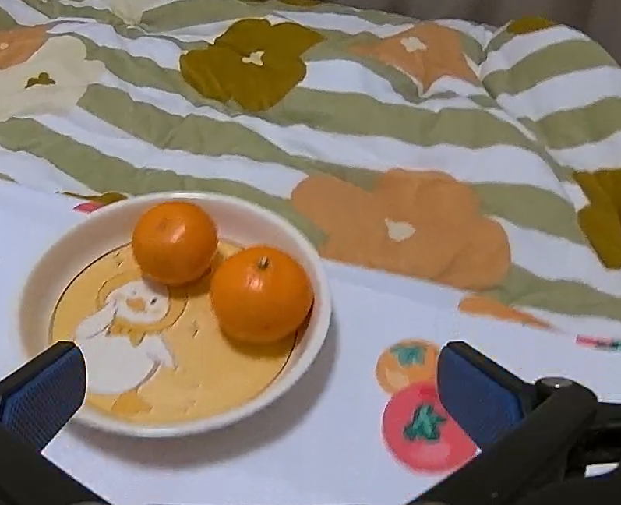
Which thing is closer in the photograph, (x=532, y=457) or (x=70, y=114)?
(x=532, y=457)

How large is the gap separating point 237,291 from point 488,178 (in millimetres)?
526

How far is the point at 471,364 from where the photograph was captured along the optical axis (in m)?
0.123

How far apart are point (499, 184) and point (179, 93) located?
54.7 cm

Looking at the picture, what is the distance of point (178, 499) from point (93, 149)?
683 mm

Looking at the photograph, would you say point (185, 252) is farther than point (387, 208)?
No

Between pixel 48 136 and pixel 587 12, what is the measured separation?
1.183m

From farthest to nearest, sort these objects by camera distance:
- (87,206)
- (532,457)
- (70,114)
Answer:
(70,114)
(87,206)
(532,457)

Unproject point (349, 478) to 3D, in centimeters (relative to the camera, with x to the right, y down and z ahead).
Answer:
(2.3, 12.4, 30.2)

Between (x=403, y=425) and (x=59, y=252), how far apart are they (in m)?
0.253

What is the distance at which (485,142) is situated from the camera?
800 millimetres

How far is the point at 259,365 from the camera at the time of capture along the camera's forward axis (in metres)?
0.346

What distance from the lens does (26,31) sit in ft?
3.573

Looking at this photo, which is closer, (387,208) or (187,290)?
(187,290)

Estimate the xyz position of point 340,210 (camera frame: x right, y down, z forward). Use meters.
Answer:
(0.038, -0.054, 0.735)

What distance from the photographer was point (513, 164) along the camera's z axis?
2.522ft

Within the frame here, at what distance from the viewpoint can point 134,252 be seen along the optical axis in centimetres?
37.7

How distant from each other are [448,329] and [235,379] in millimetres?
146

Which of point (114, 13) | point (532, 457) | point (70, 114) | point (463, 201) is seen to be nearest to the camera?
point (532, 457)

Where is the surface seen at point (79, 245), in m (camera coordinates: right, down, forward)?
(-0.163, -0.003, 0.389)

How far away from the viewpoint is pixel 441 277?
0.665 meters

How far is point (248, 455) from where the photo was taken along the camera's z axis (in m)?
0.310

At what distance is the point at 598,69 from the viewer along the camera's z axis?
2.985ft
